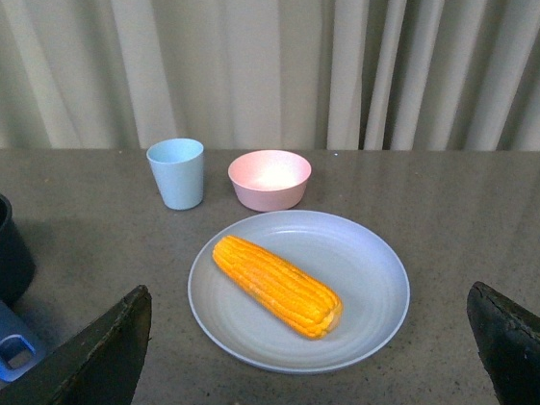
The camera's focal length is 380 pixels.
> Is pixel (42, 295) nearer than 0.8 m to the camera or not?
yes
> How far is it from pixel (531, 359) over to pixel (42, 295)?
46.6 cm
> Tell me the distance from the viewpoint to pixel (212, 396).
31.9 cm
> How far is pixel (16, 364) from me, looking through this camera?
28.1 cm
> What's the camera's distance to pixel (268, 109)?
68.3 cm
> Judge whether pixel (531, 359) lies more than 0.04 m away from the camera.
yes
